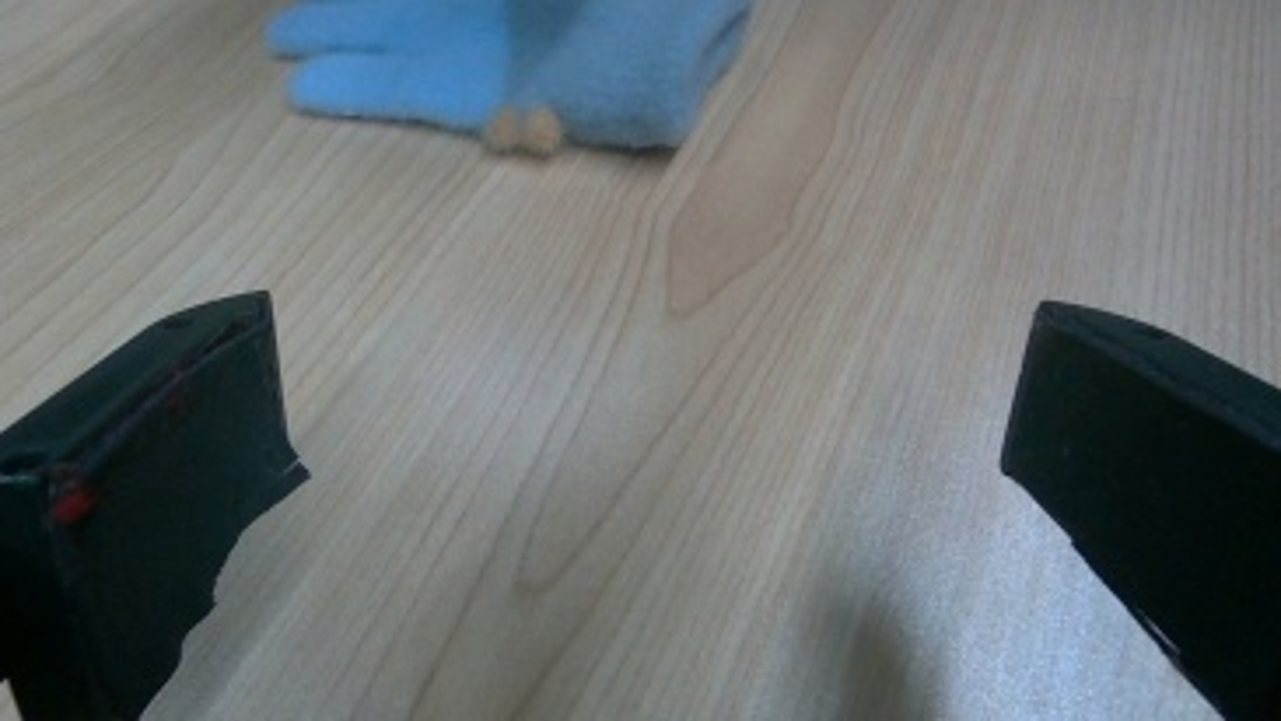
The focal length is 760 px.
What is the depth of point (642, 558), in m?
0.12
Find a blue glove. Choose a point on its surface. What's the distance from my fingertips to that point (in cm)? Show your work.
Where the fingertips would meet: pixel (638, 351), depth ≈ 11.4 cm
Blue glove: pixel (463, 22), depth ≈ 19.4 cm
Ahead = object depth - fingertip depth = 19.4 - 11.4 = 8.0 cm
Right of the fingertips ≈ -3.8 cm
Down from the fingertips ≈ -7.9 cm
Total distance = √(ahead² + right² + down²) = √(8.0² + (-3.8)² + (-7.9)²) = 11.9 cm
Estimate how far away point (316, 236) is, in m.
0.17
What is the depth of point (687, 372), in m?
0.14
